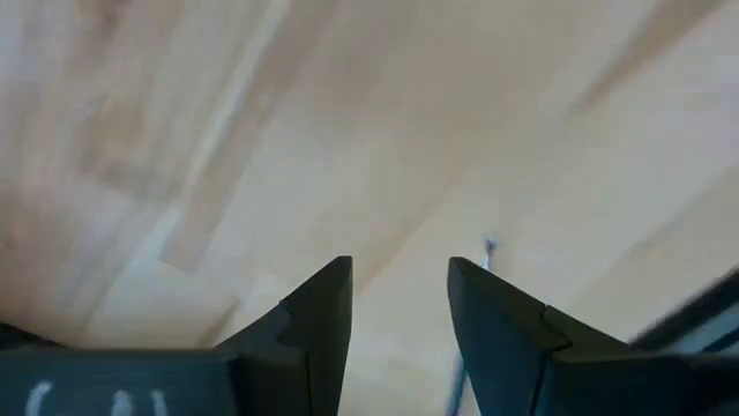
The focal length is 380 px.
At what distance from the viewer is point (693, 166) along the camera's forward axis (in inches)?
6.00

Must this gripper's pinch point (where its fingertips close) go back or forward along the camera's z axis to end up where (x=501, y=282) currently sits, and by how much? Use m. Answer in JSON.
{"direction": "back", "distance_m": 0.022}

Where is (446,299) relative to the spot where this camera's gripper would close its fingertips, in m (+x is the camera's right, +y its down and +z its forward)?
(0.027, 0.025, 0.078)

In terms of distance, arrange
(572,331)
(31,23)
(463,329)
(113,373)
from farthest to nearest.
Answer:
(31,23)
(463,329)
(572,331)
(113,373)

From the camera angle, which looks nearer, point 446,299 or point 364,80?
point 364,80

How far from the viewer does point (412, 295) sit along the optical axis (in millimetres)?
185

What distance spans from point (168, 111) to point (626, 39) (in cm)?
16.6

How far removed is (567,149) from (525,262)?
0.057m

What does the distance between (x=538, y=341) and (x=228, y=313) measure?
0.546 ft

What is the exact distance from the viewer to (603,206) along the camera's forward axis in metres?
0.161

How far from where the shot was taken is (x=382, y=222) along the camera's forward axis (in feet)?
0.538

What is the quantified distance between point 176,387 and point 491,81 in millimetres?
133

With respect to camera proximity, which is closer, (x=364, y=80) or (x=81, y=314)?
(x=364, y=80)

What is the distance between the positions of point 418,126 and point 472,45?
0.109ft

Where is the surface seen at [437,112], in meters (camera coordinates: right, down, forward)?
(0.024, -0.037, 0.140)

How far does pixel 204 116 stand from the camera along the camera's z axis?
139mm

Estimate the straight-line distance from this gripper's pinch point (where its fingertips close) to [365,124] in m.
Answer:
0.063

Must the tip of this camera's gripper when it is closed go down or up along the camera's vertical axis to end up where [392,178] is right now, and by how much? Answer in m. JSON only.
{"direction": "up", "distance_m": 0.032}

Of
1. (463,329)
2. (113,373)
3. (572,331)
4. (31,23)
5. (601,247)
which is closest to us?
(113,373)

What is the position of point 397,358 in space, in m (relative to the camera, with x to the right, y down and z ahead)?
(0.014, 0.083, 0.209)

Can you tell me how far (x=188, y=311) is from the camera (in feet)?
0.621

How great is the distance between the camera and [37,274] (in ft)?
0.577

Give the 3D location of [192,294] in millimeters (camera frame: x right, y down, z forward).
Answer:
(-89, 41, 184)

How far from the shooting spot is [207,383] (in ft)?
0.113

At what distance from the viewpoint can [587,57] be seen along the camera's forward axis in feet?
0.429

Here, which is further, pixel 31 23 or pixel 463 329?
pixel 31 23

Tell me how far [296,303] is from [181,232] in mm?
116
